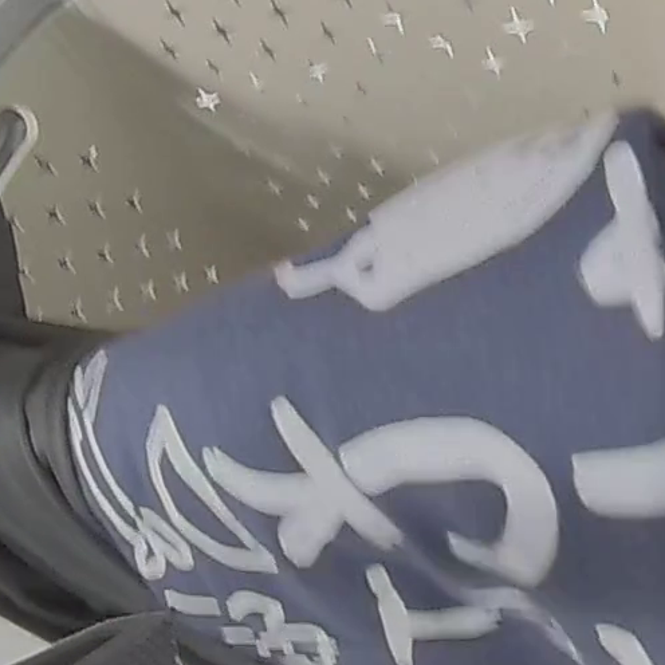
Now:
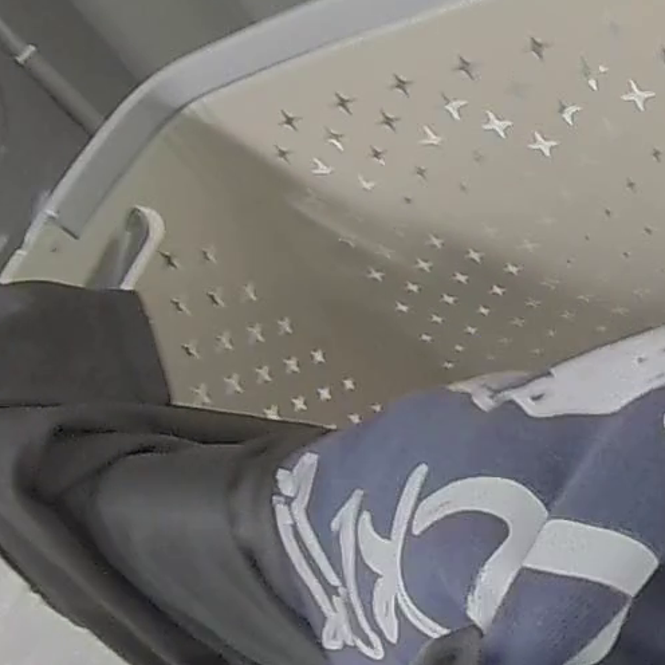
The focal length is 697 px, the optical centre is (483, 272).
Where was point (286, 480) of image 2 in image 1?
[79, 383]
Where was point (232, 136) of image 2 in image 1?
[116, 30]
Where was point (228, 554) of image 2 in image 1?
[27, 467]
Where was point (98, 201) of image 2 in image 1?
out of view
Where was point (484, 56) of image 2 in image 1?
out of view
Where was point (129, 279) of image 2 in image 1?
out of view
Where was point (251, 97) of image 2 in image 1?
out of view
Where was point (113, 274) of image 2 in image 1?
out of view
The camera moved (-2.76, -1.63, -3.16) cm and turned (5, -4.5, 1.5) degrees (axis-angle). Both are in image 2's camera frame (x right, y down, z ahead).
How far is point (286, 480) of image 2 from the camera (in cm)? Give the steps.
Match in image 1: (79, 383)
Lens distortion: too large to triangulate
Depth by eye ≈ 18.3 cm
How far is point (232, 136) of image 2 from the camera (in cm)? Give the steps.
Match in image 1: (116, 30)
Lens distortion: too large to triangulate
Depth by eye ≈ 41.8 cm
